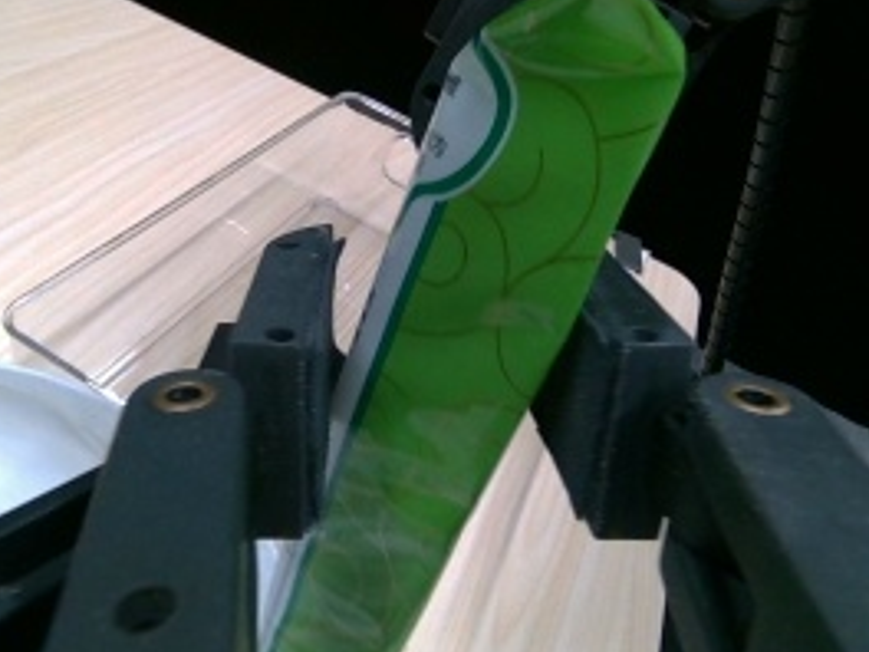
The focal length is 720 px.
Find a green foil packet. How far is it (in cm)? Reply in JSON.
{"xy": [564, 83], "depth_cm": 7.5}
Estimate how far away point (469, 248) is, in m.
0.083
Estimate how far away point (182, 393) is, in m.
0.077
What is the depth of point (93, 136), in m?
0.448
